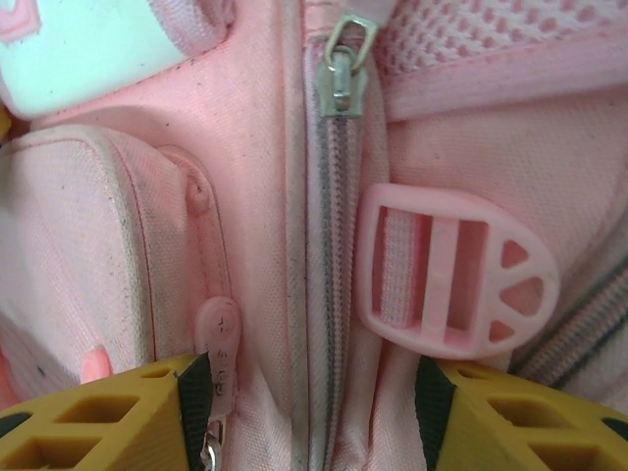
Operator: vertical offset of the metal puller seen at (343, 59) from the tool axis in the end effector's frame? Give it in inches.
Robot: Move the gripper 2.8 in up.
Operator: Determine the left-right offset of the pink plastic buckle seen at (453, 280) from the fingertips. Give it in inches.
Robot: Around 1.0 in to the right.
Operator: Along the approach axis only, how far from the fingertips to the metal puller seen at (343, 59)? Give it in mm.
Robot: Close to 12 mm.
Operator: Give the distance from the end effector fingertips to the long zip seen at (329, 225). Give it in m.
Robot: I estimate 0.040 m.
